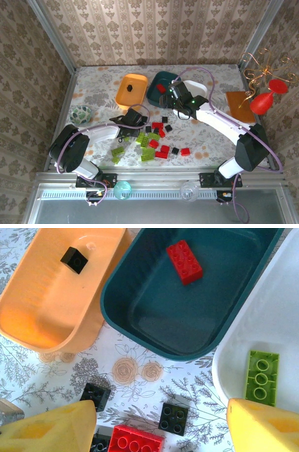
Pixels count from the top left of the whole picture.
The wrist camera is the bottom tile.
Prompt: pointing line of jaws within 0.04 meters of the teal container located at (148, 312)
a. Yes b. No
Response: a.

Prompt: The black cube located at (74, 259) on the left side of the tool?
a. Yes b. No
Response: a.

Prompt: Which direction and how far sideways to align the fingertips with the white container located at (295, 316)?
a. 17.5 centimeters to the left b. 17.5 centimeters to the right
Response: b.

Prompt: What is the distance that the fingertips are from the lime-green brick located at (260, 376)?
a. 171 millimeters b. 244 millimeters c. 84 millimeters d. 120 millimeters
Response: a.

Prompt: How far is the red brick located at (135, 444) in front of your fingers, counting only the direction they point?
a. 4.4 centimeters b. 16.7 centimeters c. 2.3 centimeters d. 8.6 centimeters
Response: d.

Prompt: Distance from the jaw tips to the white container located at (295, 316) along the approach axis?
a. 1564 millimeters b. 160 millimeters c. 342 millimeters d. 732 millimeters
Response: b.

